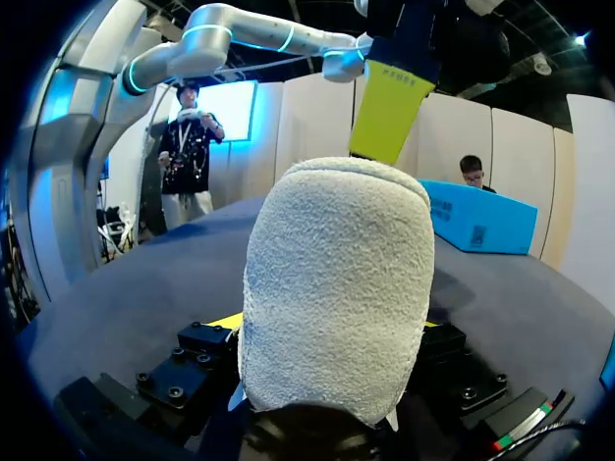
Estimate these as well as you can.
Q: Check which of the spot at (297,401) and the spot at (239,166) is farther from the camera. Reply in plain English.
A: The spot at (239,166) is more distant.
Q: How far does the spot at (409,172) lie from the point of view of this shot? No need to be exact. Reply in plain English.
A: Approximately 166 cm.
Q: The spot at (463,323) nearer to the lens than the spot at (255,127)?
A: Yes
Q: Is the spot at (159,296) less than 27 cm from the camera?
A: Yes
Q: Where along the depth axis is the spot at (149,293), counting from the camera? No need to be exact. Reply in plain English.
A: 17 cm from the camera.
